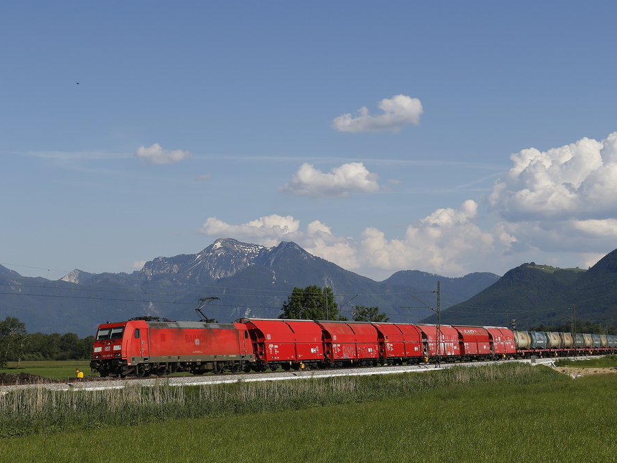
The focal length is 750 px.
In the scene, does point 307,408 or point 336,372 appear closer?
point 307,408

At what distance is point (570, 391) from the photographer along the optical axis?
53.8 metres

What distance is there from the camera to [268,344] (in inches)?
2745

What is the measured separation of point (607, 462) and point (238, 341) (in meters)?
46.4

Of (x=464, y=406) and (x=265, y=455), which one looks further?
(x=464, y=406)

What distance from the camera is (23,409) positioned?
39411 mm

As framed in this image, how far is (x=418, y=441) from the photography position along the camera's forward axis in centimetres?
2957

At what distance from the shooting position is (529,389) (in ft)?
186

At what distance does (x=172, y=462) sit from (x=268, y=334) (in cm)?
4380

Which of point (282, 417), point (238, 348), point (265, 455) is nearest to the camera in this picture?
point (265, 455)

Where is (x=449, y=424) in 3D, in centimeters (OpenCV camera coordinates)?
(657, 900, 3460)

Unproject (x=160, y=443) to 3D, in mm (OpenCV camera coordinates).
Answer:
(-5999, 8604, 30815)

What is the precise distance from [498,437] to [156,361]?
34742mm

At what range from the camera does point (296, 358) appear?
238 ft

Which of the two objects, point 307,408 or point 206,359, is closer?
point 307,408

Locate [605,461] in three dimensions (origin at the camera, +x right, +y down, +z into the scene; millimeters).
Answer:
(9778, 7574, 24203)

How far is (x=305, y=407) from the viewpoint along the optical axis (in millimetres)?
47542

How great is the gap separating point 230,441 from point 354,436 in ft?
16.9

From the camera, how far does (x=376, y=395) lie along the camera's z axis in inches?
2128

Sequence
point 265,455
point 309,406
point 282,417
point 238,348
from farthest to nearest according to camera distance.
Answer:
point 238,348
point 309,406
point 282,417
point 265,455

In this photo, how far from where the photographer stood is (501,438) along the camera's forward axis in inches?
1177

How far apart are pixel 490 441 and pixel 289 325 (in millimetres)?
45460

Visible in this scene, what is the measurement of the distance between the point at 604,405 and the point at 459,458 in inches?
783
